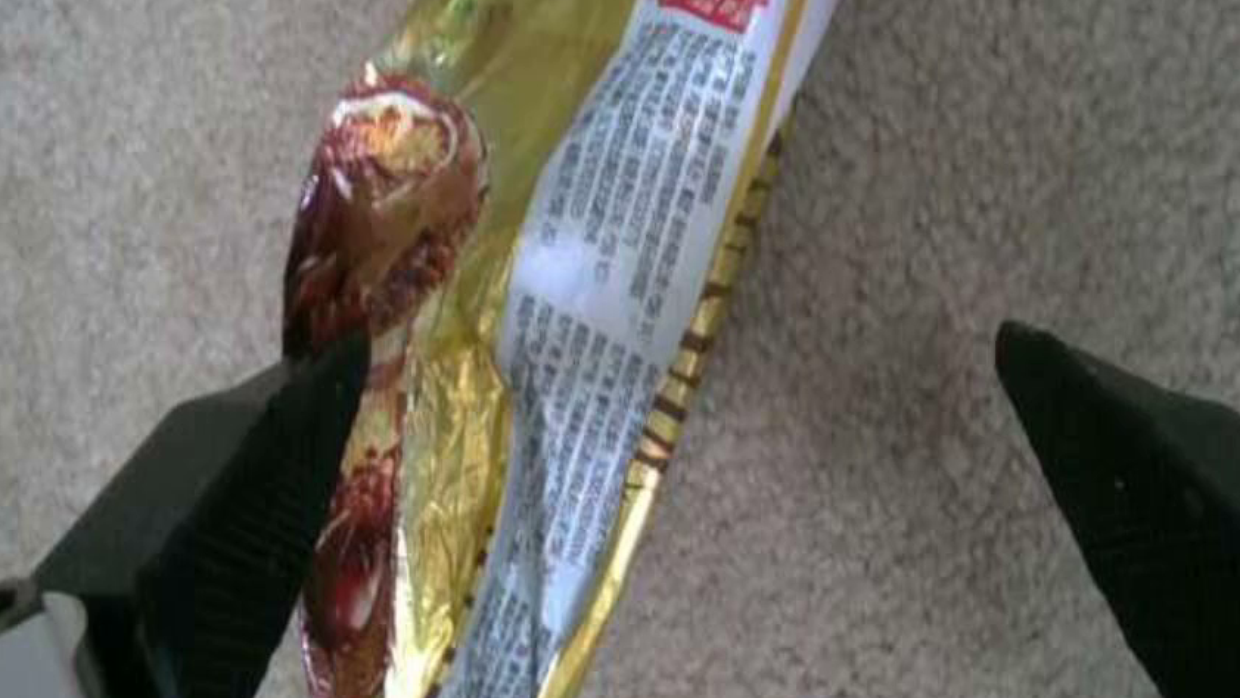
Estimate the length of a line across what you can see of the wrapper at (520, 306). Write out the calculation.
Physical size ≈ 6.7 cm
Opposite edges: (297, 223), (699, 374)
Size in the image = √((699 - 297)² + (374 - 223)²) = 429 px
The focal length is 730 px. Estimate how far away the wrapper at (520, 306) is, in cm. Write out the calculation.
Distance = focal length × physical size / size in the image = 730 × 6.7 / 429 = 11.4 cm
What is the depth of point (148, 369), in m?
0.165
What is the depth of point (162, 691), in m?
0.071
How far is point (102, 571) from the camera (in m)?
0.070
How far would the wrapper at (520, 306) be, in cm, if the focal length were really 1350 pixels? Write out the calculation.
Distance = focal length × physical size / size in the image = 1350 × 6.7 / 429 = 21.1 cm
